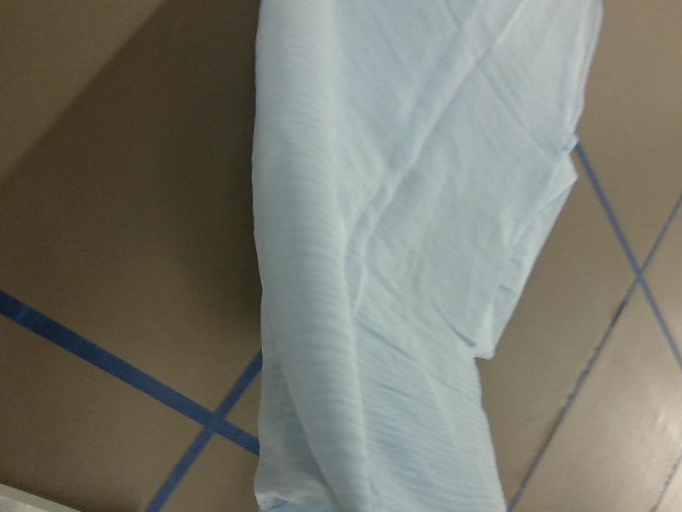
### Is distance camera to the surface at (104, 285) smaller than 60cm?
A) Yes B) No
A)

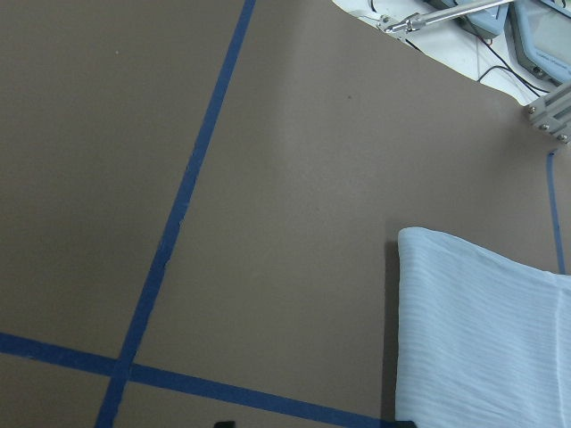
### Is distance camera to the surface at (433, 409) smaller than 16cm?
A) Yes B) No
B)

